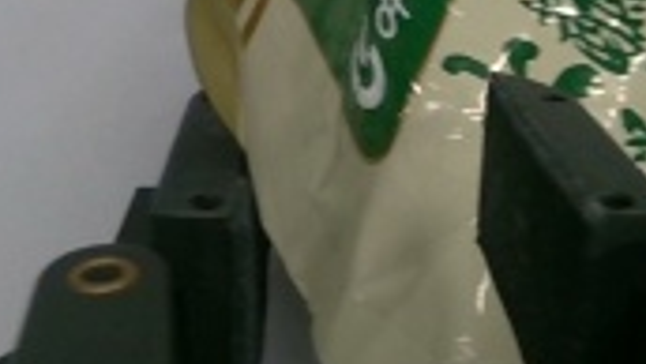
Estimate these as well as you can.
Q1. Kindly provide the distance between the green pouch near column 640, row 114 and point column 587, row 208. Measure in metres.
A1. The distance separating the green pouch near column 640, row 114 and point column 587, row 208 is roughly 0.075 metres.

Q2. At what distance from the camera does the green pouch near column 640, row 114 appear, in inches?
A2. From the lens, the green pouch near column 640, row 114 is about 5.6 inches away.

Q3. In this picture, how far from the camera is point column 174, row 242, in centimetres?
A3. From the viewpoint of this photo, point column 174, row 242 is 7.5 centimetres away.

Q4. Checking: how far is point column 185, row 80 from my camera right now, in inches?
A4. The z-distance from the camera to point column 185, row 80 is 5.3 inches.

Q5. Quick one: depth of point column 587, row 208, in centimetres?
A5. The estimated depth of point column 587, row 208 from the camera is 7.4 centimetres.

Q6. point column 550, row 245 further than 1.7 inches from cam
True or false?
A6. true

